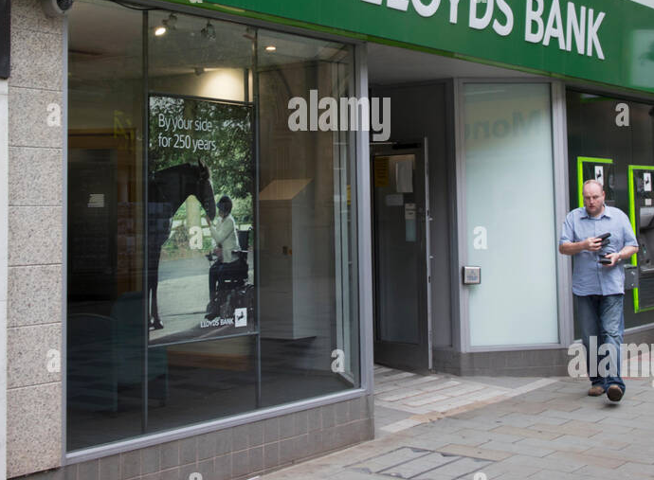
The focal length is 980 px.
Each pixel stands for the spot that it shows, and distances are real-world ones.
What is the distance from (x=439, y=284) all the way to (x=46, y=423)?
5693 mm

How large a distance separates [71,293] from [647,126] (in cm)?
898

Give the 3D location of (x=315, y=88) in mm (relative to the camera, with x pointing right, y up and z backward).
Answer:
(-91, 1164, -7490)

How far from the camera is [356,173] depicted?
25.6ft

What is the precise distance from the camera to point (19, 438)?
5219 millimetres

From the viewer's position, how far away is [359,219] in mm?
7767

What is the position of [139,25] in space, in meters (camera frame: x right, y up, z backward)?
(-1.16, 1.33, -6.00)

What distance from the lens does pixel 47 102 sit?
17.6ft

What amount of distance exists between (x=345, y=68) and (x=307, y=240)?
1386 mm

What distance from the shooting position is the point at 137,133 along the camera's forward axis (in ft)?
19.7

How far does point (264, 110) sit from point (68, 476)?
113 inches

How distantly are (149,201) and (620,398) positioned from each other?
4700 mm

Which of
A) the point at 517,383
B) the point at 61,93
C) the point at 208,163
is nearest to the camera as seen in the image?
the point at 61,93

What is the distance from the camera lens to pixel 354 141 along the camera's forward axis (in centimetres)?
782

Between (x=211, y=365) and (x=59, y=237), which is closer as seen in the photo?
(x=59, y=237)

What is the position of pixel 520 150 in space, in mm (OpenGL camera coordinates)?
(2084, 968, -10509)

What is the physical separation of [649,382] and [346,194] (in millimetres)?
4209

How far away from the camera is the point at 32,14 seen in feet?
17.3

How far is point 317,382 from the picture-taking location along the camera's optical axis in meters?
7.43

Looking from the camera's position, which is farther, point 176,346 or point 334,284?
point 334,284

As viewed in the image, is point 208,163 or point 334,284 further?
point 334,284

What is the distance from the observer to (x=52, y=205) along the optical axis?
5.40 metres

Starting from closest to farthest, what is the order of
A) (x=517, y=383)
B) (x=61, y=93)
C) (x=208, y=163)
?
1. (x=61, y=93)
2. (x=208, y=163)
3. (x=517, y=383)
